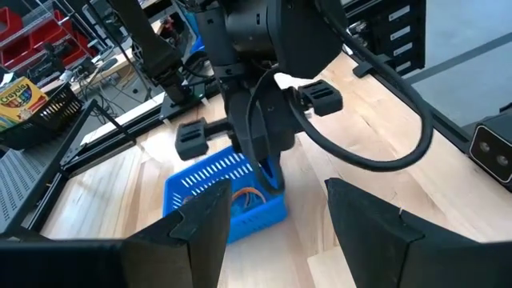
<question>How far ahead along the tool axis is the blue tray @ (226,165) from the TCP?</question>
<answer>237 mm</answer>
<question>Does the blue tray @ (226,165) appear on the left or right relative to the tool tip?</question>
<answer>Left</answer>
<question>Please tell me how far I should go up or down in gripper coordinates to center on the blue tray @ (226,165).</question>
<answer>Down 93 mm</answer>
